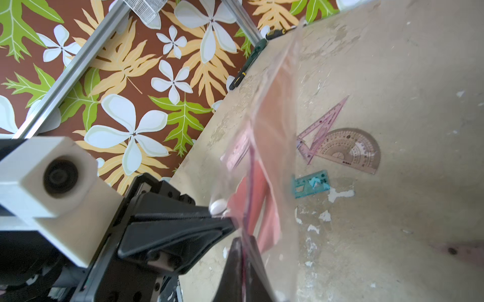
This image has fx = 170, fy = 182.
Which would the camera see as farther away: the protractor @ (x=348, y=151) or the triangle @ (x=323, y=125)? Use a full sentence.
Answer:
Of the protractor @ (x=348, y=151) and the triangle @ (x=323, y=125), the more remote from the camera is the triangle.
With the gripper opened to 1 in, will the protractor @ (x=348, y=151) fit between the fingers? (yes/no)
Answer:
No
